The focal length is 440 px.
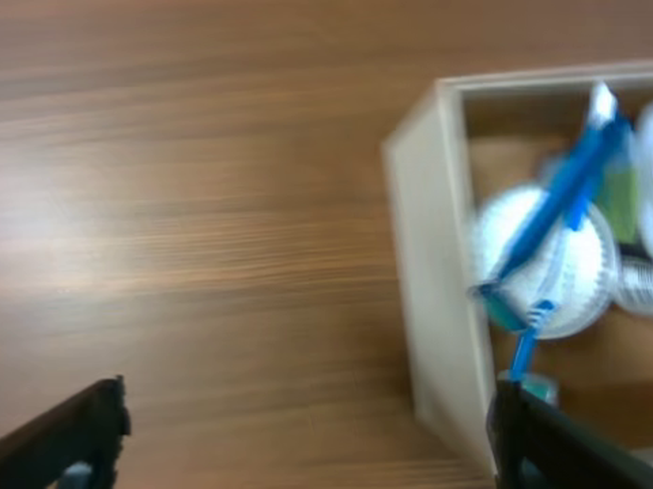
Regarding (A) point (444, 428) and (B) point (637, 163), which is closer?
(B) point (637, 163)

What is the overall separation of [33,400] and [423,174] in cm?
27.7

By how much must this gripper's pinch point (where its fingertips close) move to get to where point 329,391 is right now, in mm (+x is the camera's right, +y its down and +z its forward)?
(6, 63, 196)

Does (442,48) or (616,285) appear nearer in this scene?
(616,285)

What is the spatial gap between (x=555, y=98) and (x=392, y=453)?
236mm

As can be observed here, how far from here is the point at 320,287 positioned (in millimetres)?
296

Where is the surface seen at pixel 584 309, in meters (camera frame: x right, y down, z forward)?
(0.129, 0.032, 0.224)

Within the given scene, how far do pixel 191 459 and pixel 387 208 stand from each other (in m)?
0.209

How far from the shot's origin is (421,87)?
1.030ft

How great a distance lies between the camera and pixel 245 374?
28.6 centimetres

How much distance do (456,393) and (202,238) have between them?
180mm

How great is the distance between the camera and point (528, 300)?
0.704ft

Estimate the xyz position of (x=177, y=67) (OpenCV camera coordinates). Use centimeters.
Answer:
(-10.1, -12.1, 29.6)

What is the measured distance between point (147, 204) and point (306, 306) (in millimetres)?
125

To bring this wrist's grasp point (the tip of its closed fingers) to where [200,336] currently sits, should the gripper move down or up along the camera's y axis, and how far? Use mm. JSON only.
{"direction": "down", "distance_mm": 26}

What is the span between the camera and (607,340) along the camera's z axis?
315 millimetres

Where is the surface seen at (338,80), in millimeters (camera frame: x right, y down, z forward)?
(8, -114, 308)

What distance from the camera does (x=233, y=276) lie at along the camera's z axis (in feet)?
0.951

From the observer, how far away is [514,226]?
0.228 m

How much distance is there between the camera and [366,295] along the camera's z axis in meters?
0.299

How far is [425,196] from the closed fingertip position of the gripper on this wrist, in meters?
0.173

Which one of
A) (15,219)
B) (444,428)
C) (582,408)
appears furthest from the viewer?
(582,408)

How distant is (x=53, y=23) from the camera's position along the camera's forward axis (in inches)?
11.36

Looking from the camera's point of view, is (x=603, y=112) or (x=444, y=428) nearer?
(x=603, y=112)

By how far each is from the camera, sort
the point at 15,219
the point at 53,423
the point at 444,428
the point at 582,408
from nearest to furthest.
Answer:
the point at 53,423 < the point at 444,428 < the point at 15,219 < the point at 582,408

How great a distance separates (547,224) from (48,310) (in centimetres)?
29.4

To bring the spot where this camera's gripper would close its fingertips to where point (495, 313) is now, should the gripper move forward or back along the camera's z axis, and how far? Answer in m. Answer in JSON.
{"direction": "forward", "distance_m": 0.114}
